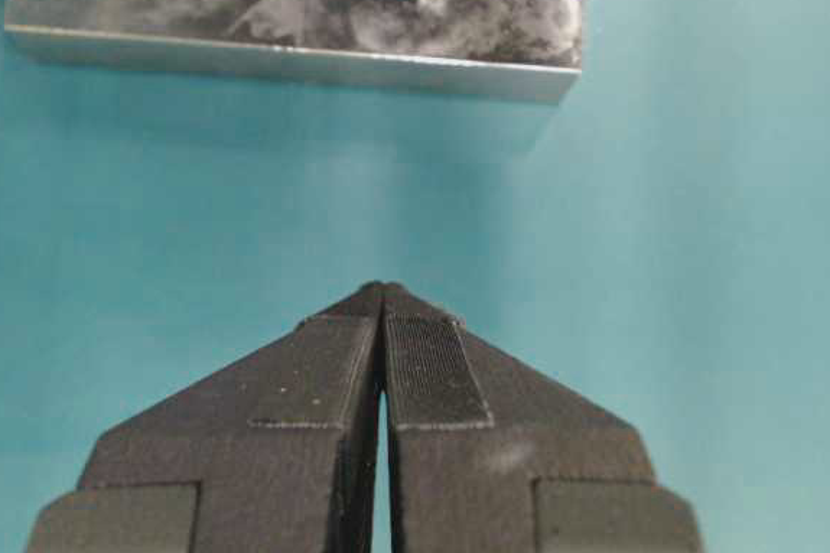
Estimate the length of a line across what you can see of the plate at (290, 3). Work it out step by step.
True size ≈ 14.4 cm
Edges: (5, 18), (582, 18)
Apparent size = 582 - 5 = 577 px
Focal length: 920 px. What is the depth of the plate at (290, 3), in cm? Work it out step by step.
Depth = focal length × true size / apparent size = 920 × 14.4 / 577 = 23.0 cm
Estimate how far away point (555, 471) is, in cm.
7.8
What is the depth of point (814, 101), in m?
0.25
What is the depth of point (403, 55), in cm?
22.9
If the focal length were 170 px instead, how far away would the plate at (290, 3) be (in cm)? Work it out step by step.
Depth = focal length × true size / apparent size = 170 × 14.4 / 577 = 4.2 cm
